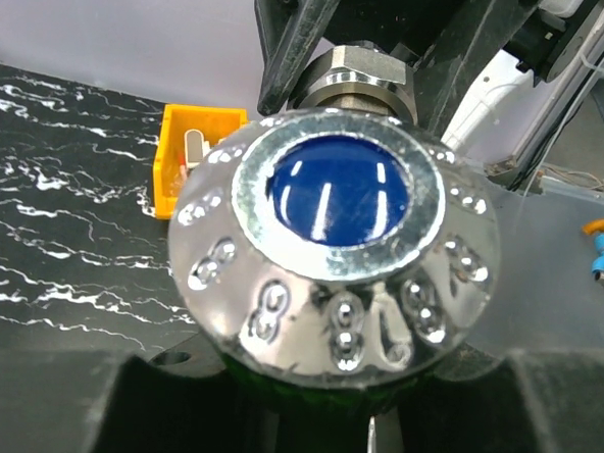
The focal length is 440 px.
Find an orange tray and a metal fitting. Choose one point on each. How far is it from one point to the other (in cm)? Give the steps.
Orange tray: pixel (216, 121), depth: about 67.2 cm
Metal fitting: pixel (355, 78), depth: about 12.2 cm
Difference in the image plane: about 22.0 cm
Depth difference = 67.2 - 12.2 = 55.0 cm
Distance = sqrt(difference in the image plane^2 + depth difference^2) = sqrt(22.0^2 + 55.0^2) = 59.2 cm
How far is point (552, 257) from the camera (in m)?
0.714
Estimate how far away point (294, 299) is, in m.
0.039
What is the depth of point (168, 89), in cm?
79.9
